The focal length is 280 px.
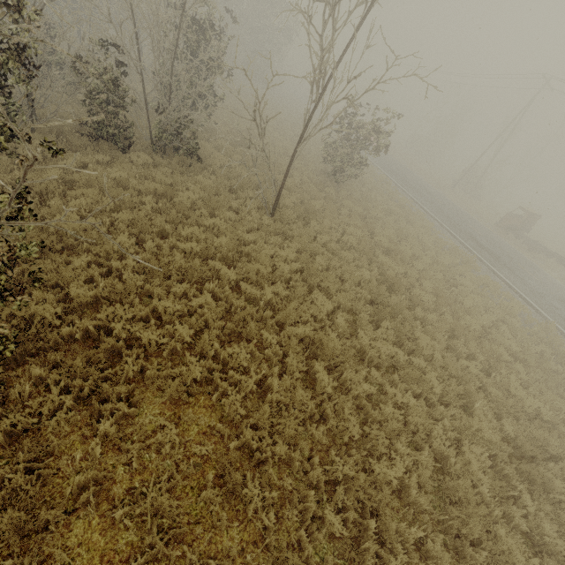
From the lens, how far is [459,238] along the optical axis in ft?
60.4

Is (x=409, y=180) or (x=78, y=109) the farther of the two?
(x=409, y=180)

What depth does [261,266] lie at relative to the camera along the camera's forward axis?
25.4 ft

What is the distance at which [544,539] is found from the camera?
5145 mm

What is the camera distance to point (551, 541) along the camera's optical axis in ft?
16.8

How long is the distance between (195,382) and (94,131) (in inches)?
396

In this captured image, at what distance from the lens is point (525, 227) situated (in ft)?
78.3

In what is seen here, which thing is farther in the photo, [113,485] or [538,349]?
[538,349]

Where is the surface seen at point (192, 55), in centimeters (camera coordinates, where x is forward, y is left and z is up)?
(1280, 406, 1030)

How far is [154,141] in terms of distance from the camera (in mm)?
11711

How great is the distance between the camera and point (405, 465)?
5285mm

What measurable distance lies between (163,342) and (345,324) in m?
4.68

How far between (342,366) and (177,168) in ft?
31.4

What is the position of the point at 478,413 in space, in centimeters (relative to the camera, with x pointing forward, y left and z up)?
(680, -471, -316)

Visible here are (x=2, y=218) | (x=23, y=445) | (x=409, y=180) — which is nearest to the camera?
(x=23, y=445)

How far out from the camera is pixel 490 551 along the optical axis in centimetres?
488

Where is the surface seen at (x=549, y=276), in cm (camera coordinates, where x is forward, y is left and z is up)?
(1908, -1803, 39)

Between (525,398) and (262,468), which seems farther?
(525,398)

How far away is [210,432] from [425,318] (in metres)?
7.99

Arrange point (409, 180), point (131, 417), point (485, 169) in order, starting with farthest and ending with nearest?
point (485, 169)
point (409, 180)
point (131, 417)
